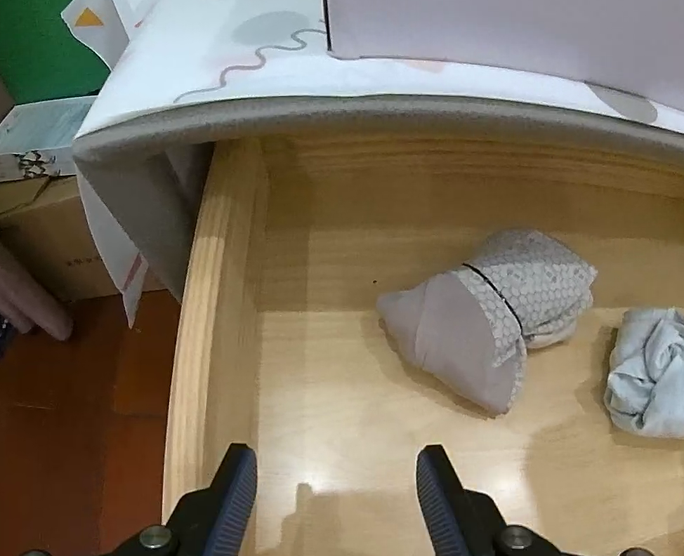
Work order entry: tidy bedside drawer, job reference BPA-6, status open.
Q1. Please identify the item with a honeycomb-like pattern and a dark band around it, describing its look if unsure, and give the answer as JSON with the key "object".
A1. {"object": "folded fabric bundle held by a dark band"}

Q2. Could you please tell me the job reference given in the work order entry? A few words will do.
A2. Job reference BPA-6

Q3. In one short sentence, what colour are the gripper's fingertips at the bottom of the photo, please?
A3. The gripper's fingertips are black or dark grey.

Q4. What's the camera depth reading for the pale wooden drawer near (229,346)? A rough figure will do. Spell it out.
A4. Nineteen centimetres

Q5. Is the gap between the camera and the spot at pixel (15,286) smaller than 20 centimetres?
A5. No

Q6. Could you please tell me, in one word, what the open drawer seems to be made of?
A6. Wood

